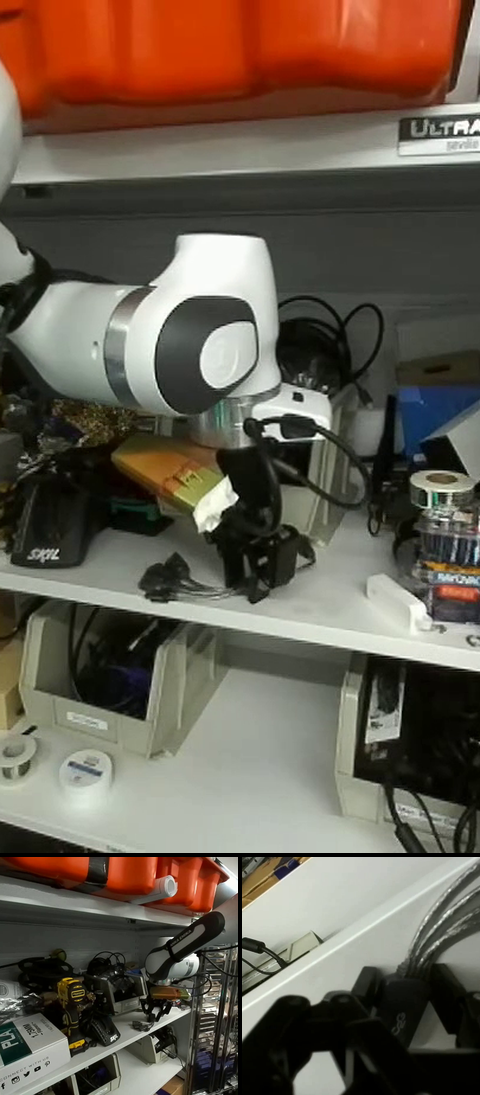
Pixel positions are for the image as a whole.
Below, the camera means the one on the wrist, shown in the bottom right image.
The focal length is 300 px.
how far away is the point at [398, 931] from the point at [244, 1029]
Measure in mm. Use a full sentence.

The vector from the point at [244, 1029] to the point at [398, 931] has a length of 115 mm.

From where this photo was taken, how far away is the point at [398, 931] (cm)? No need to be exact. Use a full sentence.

In camera coordinates, the point at [398, 931] has a depth of 17 cm.

